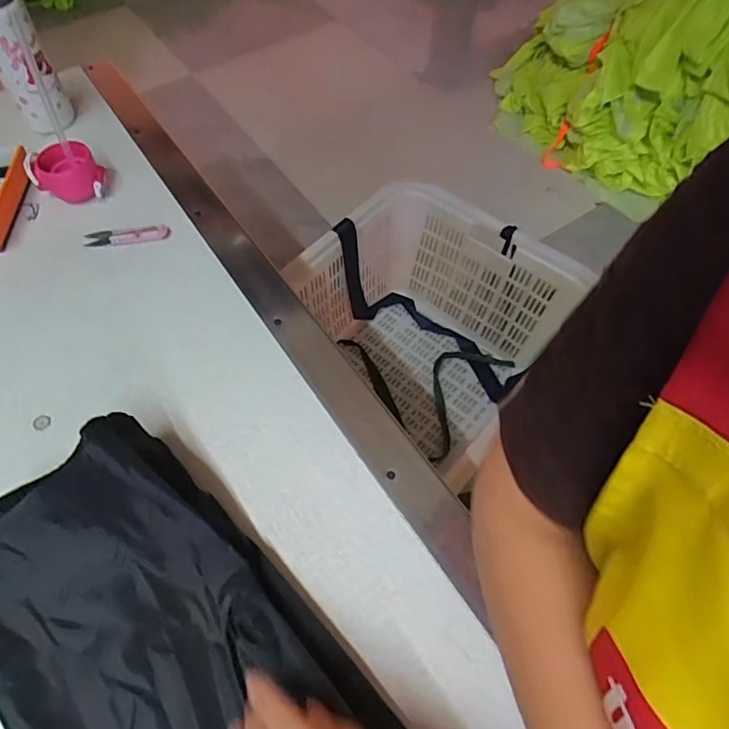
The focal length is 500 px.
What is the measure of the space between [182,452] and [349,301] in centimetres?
99.9

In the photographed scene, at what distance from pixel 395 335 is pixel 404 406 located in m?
0.231

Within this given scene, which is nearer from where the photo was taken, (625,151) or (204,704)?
(204,704)

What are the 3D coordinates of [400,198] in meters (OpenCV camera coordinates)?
(0.086, -0.417, 1.259)

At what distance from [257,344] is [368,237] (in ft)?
2.833

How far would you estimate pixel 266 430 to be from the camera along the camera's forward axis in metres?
0.480

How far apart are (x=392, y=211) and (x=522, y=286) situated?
14.71 inches

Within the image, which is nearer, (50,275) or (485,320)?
(50,275)

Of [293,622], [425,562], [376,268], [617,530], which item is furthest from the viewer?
[376,268]

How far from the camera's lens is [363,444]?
475mm

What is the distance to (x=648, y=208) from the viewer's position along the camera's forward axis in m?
1.922

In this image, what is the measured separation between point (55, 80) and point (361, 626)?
2.469 ft

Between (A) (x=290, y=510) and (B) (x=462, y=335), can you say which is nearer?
(A) (x=290, y=510)

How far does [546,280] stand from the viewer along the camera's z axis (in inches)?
49.49

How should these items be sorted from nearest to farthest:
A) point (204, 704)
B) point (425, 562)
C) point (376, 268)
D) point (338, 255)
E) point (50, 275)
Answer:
1. point (204, 704)
2. point (425, 562)
3. point (50, 275)
4. point (338, 255)
5. point (376, 268)

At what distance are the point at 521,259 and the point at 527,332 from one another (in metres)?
0.217

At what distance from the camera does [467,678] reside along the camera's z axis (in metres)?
0.391

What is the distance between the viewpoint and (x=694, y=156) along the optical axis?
1.783 m

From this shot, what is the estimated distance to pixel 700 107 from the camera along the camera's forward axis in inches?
67.96

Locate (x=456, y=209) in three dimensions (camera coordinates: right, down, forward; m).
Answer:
(0.222, -0.384, 1.255)

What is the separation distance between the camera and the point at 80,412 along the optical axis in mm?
473

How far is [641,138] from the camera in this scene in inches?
72.64

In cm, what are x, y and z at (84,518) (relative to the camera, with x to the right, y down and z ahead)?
(-20.4, 11.1, 35.3)
